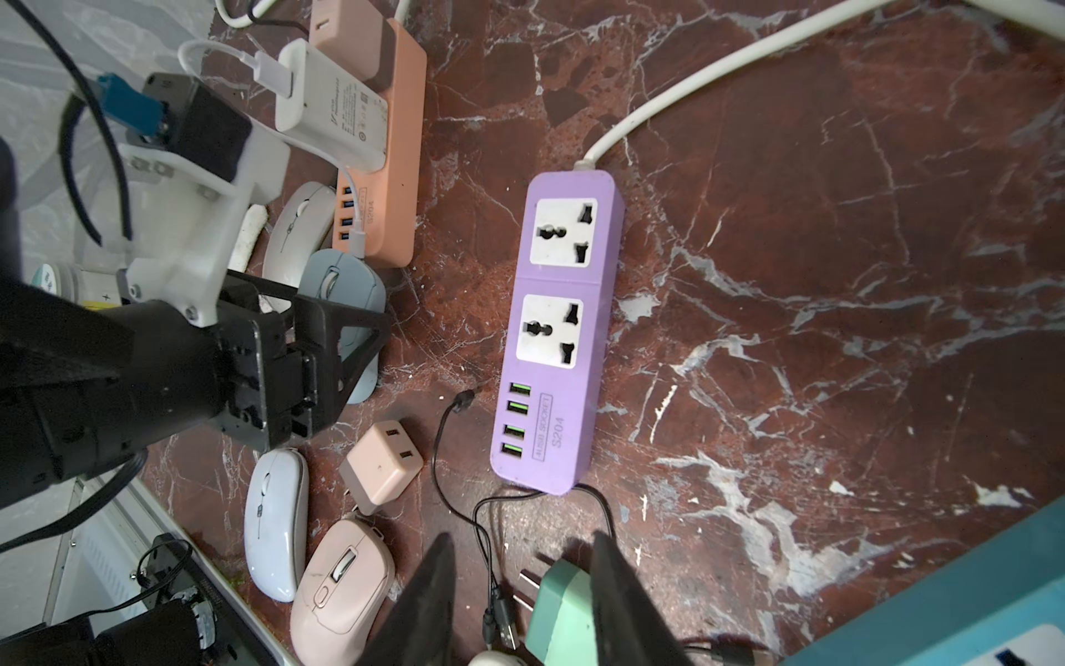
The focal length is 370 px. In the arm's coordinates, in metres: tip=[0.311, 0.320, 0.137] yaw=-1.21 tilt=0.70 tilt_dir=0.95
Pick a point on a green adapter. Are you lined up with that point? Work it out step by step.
Green adapter: at (562, 611)
Going straight down, the gripper lands at: (618, 455)
Offset right in the image ≈ -0.024 m
Offset up in the image ≈ -0.070 m
Image right, in the arm's axes = (cos(yaw), sin(yaw)) = (cos(-1.21), sin(-1.21)) = (0.353, -0.936)
Image up, in the arm's axes = (-sin(yaw), cos(yaw)) = (0.936, 0.353)
Move = offset right · image right + offset up · image up = -0.024 · (0.353, -0.936) + (-0.070) · (0.936, 0.353) = (-0.074, -0.002) m
Target = tip + move = (0.311, 0.320) + (-0.074, -0.002) = (0.237, 0.318) m
Length of the move = √((-0.074)² + (-0.002)²) = 0.074 m
Lined up (within 0.02 m)? 0.074 ≥ 0.02, so no
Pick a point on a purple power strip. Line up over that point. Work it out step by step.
Purple power strip: at (555, 345)
Going straight down, the gripper lands at: (618, 455)
Offset right in the image ≈ -0.026 m
Offset up in the image ≈ 0.056 m
Image right, in the arm's axes = (cos(yaw), sin(yaw)) = (cos(-1.21), sin(-1.21)) = (0.353, -0.936)
Image up, in the arm's axes = (-sin(yaw), cos(yaw)) = (0.936, 0.353)
Move = offset right · image right + offset up · image up = -0.026 · (0.353, -0.936) + 0.056 · (0.936, 0.353) = (0.043, 0.044) m
Target = tip + move = (0.311, 0.320) + (0.043, 0.044) = (0.354, 0.364) m
Length of the move = √(0.043² + 0.044²) = 0.062 m
Lined up already (within 0.02 m)? 0.062 ≥ 0.02, so no
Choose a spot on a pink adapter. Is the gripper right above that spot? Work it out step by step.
Pink adapter: at (380, 461)
Going straight down, the gripper lands at: (618, 455)
Offset right in the image ≈ -0.149 m
Offset up in the image ≈ -0.012 m
Image right, in the arm's axes = (cos(yaw), sin(yaw)) = (cos(-1.21), sin(-1.21)) = (0.353, -0.936)
Image up, in the arm's axes = (-sin(yaw), cos(yaw)) = (0.936, 0.353)
Move = offset right · image right + offset up · image up = -0.149 · (0.353, -0.936) + (-0.012) · (0.936, 0.353) = (-0.064, 0.135) m
Target = tip + move = (0.311, 0.320) + (-0.064, 0.135) = (0.247, 0.455) m
Length of the move = √((-0.064)² + 0.135²) = 0.149 m
Lined up (within 0.02 m)? 0.149 ≥ 0.02, so no
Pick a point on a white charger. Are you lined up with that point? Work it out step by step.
White charger: at (330, 109)
Going straight down, the gripper lands at: (618, 455)
Offset right in the image ≈ -0.146 m
Offset up in the image ≈ 0.185 m
Image right, in the arm's axes = (cos(yaw), sin(yaw)) = (cos(-1.21), sin(-1.21)) = (0.353, -0.936)
Image up, in the arm's axes = (-sin(yaw), cos(yaw)) = (0.936, 0.353)
Move = offset right · image right + offset up · image up = -0.146 · (0.353, -0.936) + 0.185 · (0.936, 0.353) = (0.122, 0.202) m
Target = tip + move = (0.311, 0.320) + (0.122, 0.202) = (0.433, 0.522) m
Length of the move = √(0.122² + 0.202²) = 0.236 m
Lined up (within 0.02 m)? 0.236 ≥ 0.02, so no
